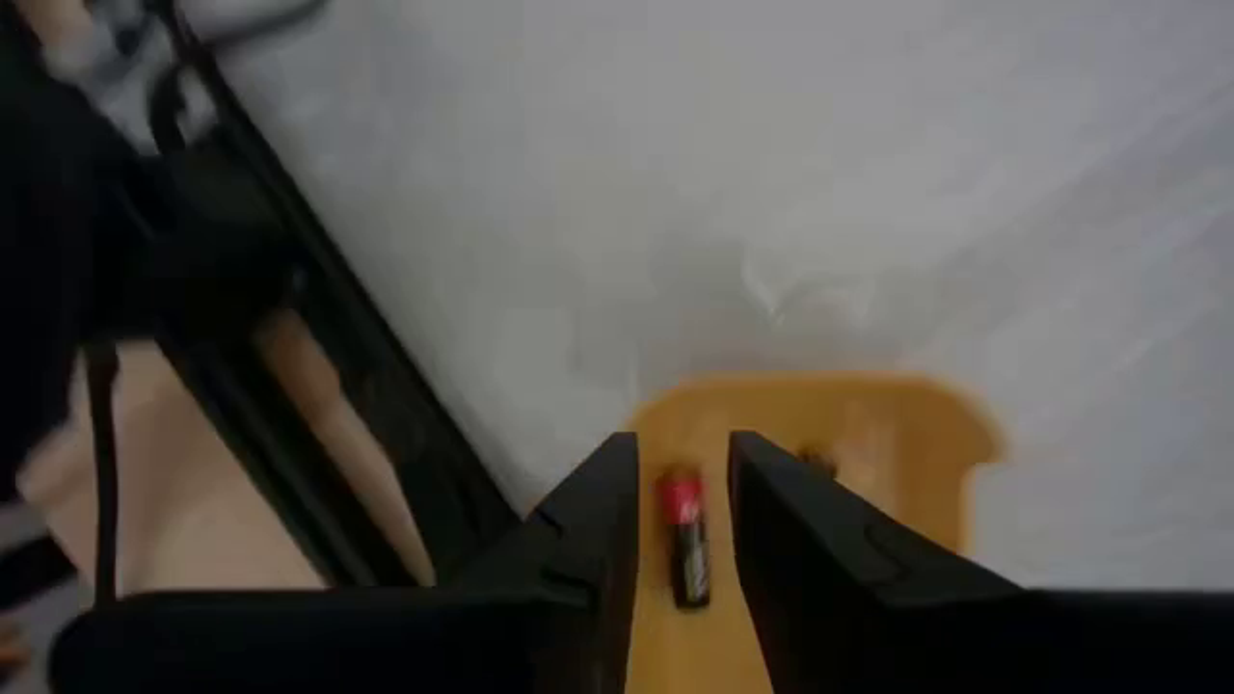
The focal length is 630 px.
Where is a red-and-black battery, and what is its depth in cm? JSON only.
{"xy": [681, 536], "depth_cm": 21.6}
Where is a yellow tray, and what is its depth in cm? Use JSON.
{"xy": [868, 453], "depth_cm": 22.2}
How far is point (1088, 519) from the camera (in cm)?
23.0
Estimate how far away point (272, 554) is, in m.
0.234
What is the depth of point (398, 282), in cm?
23.5
